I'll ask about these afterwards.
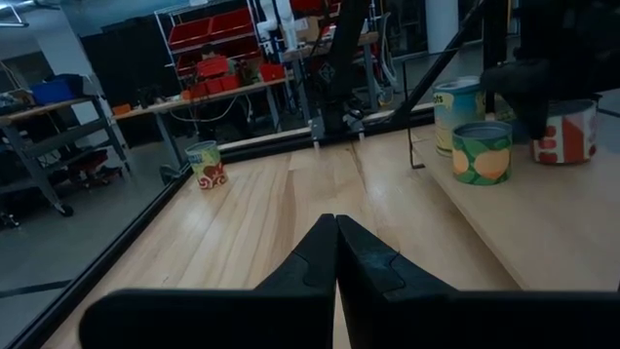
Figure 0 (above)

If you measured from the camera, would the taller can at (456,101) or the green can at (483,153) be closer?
green can
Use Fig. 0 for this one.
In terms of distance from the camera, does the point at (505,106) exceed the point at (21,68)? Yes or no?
no
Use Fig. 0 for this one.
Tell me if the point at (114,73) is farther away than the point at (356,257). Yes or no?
yes
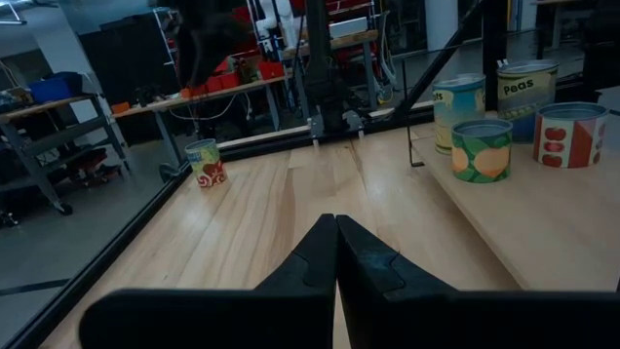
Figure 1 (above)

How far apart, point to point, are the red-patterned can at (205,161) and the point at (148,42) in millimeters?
3924
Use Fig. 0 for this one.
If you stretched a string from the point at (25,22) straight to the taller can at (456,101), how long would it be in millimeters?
5318
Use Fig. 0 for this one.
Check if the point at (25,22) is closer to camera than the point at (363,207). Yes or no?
no
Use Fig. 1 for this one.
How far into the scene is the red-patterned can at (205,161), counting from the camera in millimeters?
651
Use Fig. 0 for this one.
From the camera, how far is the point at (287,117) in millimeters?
3463
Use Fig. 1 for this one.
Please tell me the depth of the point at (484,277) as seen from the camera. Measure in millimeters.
283
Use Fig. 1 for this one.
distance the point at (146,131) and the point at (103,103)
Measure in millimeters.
870
